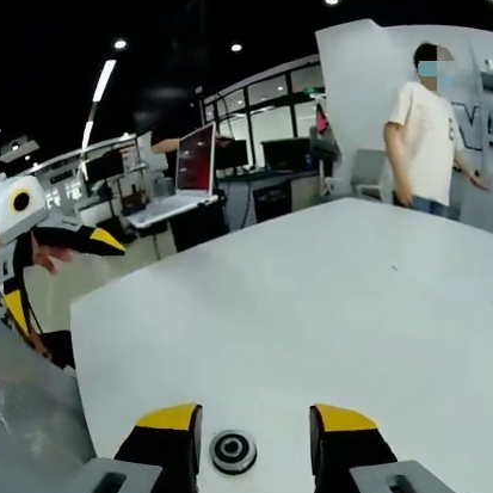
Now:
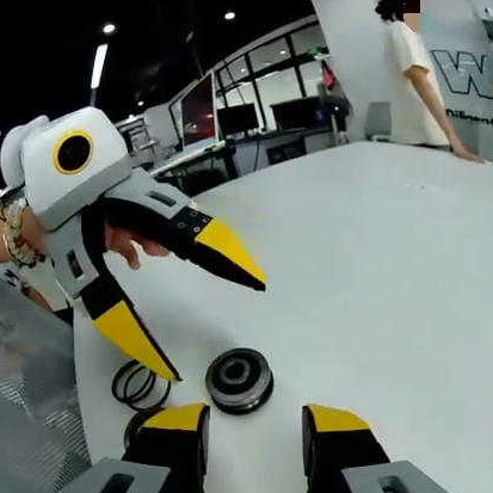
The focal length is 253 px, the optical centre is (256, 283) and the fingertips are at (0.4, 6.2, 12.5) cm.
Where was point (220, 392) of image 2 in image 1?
[219, 459]
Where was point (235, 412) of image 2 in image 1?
[230, 472]
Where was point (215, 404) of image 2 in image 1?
[215, 465]
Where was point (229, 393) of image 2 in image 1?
[227, 461]
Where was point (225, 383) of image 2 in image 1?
[224, 455]
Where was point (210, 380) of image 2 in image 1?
[213, 449]
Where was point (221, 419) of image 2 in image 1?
[220, 477]
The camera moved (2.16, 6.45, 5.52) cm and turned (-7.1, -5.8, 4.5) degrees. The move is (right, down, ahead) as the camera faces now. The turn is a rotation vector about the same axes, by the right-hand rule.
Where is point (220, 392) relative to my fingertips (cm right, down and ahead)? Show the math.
Same point in image 1: (219, 459)
Lens distortion: large, but it mostly cancels out here
Corrected for the turn = (219, 459) rotated by (7.1, 5.8, -4.5) degrees = (258, 416)
Disparity in x = 258 - 220 = 38 px
Pixels from centre = 258 - 256 = 2 px
Depth = (focal length × move right - pixels from centre × move ahead) / disparity = (253 × 2.16 - 2 × 5.52) / 38 = (546.48 - 11.04) / 38 = 535.44 / 38 = 14.1 cm
Right of the camera ≈ -2.2 cm
Down from the camera ≈ 6.5 cm
Offset = (right, down, depth) - fingertips = (-2.2, 6.5, 14.1) - (0.4, 6.2, 12.5) = (-2.6, 0.3, 1.6) cm
Would closing now pinch that exact spot? no
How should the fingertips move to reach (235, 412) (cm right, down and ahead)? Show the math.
Same point in image 1: (230, 472)
Lens distortion: large, but it mostly cancels out here
Corrected for the turn = (230, 472) rotated by (7.1, 5.8, -4.5) degrees = (269, 427)
Disparity in x = 269 - 235 = 34 px
Pixels from centre = 269 - 256 = 13 px
Depth = (focal length × move right - pixels from centre × move ahead) / disparity = (253 × 2.16 - 13 × 5.52) / 34 = (546.48 - 71.76) / 34 = 474.72 / 34 = 14.0 cm
Right of the camera ≈ -1.2 cm
Down from the camera ≈ 7.9 cm
Offset = (right, down, depth) - fingertips = (-1.2, 7.9, 14.0) - (0.4, 6.2, 12.5) = (-1.6, 1.7, 1.5) cm
Would closing now pinch that exact spot? maybe
